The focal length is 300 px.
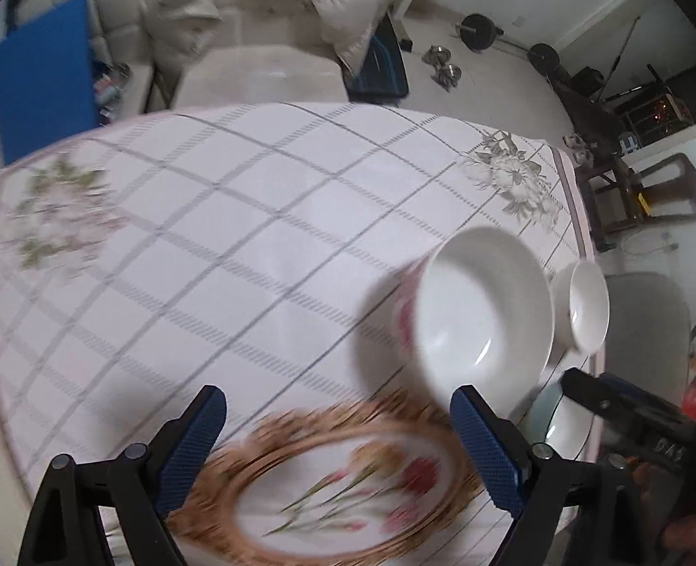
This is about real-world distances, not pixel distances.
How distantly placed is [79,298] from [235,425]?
0.18 metres

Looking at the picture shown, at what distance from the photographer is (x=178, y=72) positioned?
20.96 inches

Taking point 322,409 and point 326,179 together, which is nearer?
point 322,409

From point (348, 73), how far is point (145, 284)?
0.75m

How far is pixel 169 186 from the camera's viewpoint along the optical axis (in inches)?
8.68

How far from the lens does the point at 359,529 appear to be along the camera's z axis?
0.22 meters

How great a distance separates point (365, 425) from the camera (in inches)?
9.45

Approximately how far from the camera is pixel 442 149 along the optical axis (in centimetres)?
30.1

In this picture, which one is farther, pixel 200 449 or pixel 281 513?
pixel 281 513

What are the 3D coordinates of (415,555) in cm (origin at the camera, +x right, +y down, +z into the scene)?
(8.1, 30.7, 23.2)

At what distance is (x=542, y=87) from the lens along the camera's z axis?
1.69 metres

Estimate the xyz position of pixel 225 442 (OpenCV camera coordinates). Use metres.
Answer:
(-0.100, 0.128, 0.207)

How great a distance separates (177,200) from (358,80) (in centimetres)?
105.5

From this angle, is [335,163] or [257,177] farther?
[335,163]

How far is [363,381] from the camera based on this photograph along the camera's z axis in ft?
0.80

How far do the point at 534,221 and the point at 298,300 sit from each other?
30.8cm

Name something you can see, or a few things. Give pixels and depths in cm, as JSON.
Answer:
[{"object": "checked tablecloth", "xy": [217, 243], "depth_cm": 22.7}, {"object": "flowered plate", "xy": [350, 496], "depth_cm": 22.6}]

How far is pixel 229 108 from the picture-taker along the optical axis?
9.58 inches
